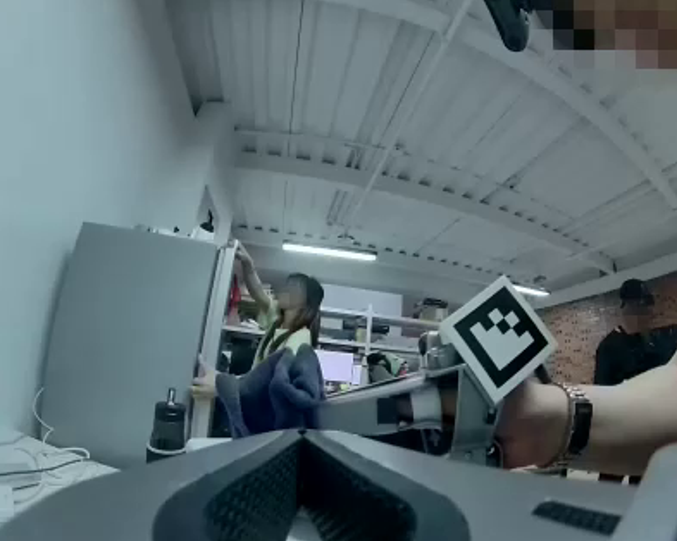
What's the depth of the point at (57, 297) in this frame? 60.4 centimetres.
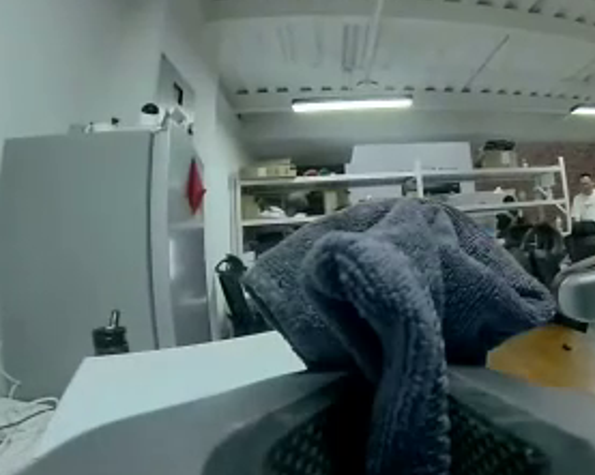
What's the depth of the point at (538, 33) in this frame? 180.2 centimetres.
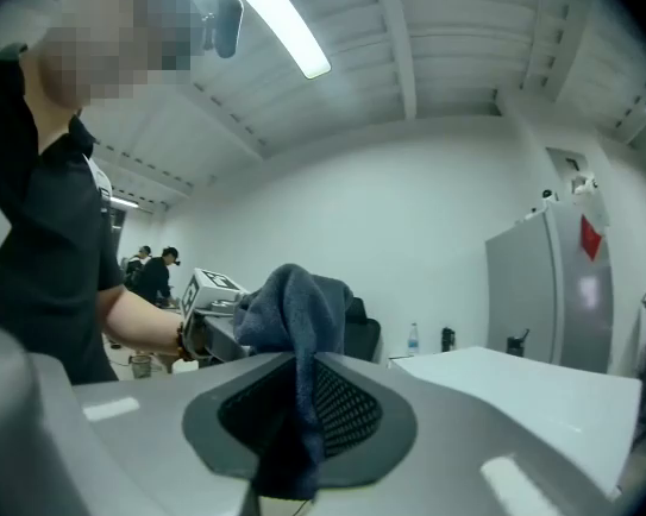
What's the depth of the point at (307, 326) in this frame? 10.3 centimetres.
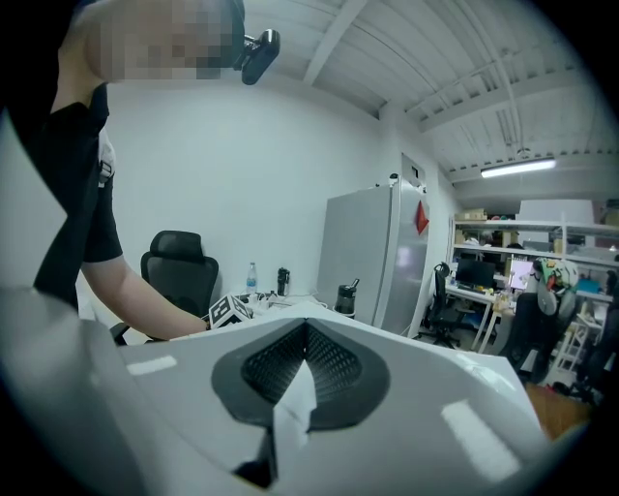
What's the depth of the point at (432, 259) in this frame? 147.7 centimetres.
